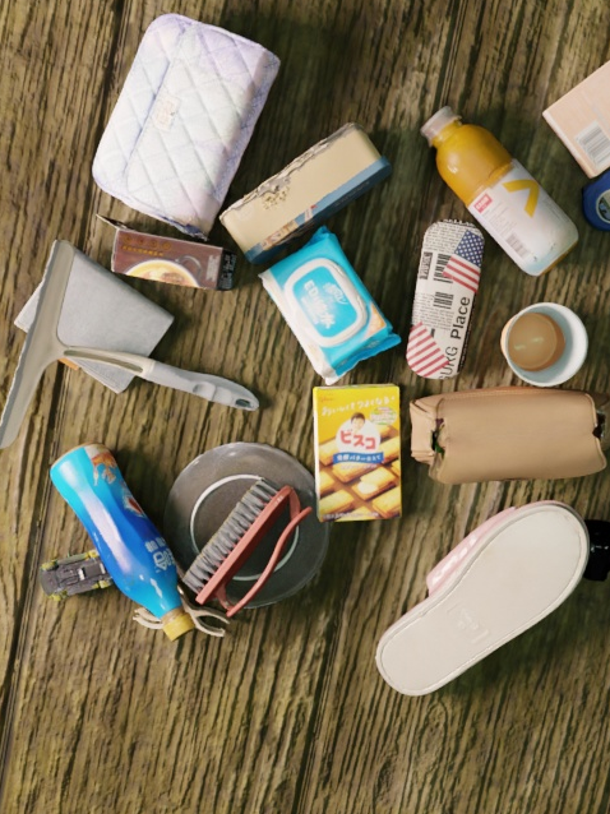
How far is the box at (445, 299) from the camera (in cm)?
119.9
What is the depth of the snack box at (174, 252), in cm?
115.7
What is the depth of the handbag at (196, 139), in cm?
115.1
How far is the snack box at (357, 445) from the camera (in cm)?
121.3
